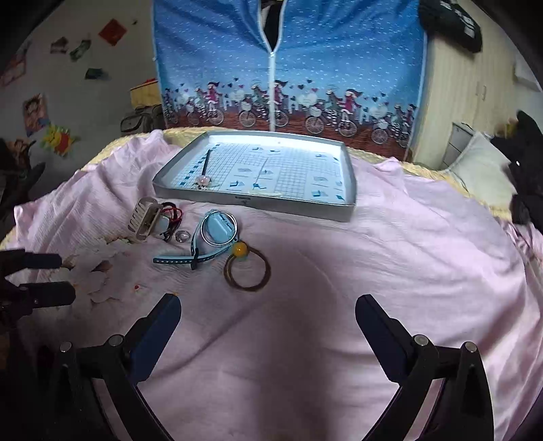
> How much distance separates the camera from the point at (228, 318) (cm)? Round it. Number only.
19
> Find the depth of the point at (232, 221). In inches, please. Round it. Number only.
10
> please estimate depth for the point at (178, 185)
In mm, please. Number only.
375
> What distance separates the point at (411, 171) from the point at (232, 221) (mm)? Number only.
566
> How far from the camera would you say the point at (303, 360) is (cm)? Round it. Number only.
16
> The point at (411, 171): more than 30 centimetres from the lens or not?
Yes
